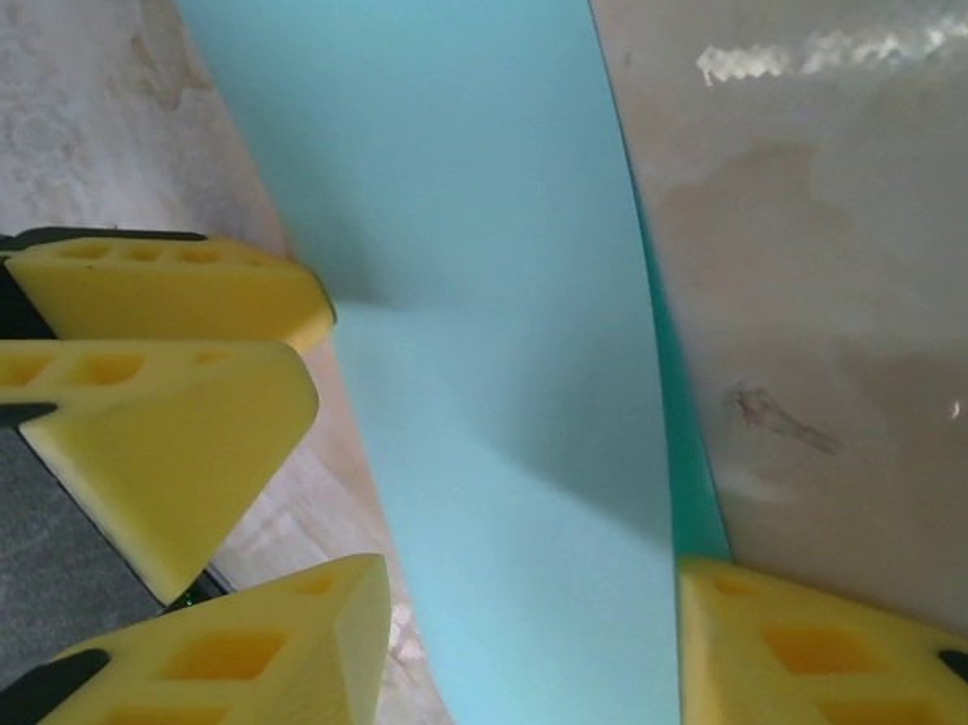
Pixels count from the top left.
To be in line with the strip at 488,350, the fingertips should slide 6 millimetres to the left.
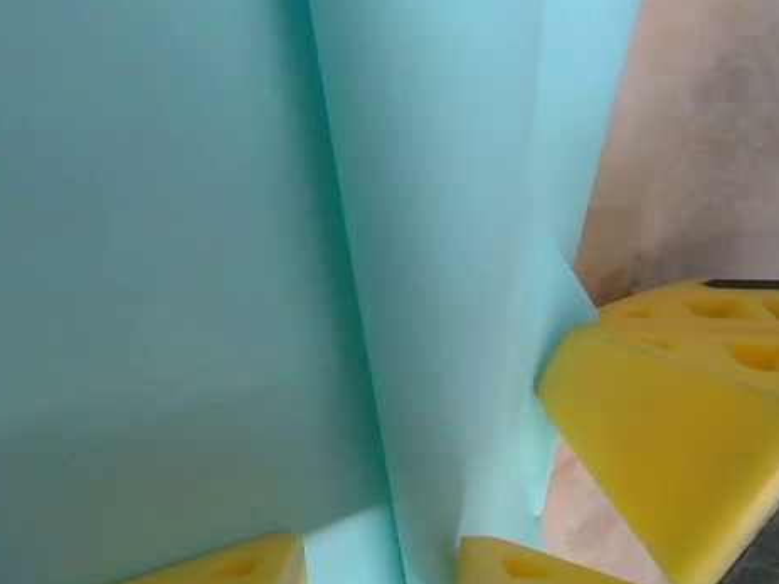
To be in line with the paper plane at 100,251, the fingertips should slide 27 millimetres to the left.
